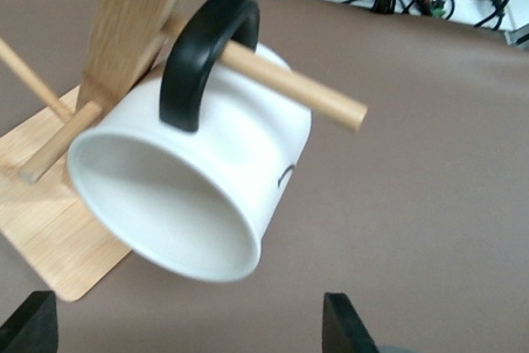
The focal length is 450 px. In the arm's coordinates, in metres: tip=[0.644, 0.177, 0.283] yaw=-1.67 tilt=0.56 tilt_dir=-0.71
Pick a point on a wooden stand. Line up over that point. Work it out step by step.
Wooden stand: at (139, 2)
Going straight down, the gripper lands at: (106, 318)
Gap right in the image ≈ -0.030 m (as if seen from straight overhead; perspective puts the point's pixel right of the landing spot)
Gap up in the image ≈ 0.102 m
Image right, in the arm's axes = (cos(yaw), sin(yaw)) = (cos(-1.67), sin(-1.67)) = (-0.099, -0.995)
Image up, in the arm's axes = (-sin(yaw), cos(yaw)) = (0.995, -0.099)
Move = gap right * image right + gap up * image up = -0.030 * (-0.099, -0.995) + 0.102 * (0.995, -0.099) = (0.104, 0.020) m
Target = tip + move = (0.644, 0.177) + (0.104, 0.020) = (0.748, 0.197) m
Length of the move = sqrt(0.104^2 + 0.020^2) = 0.106 m
Lined up before moving (within 0.02 m)? 0.106 >= 0.02, so no
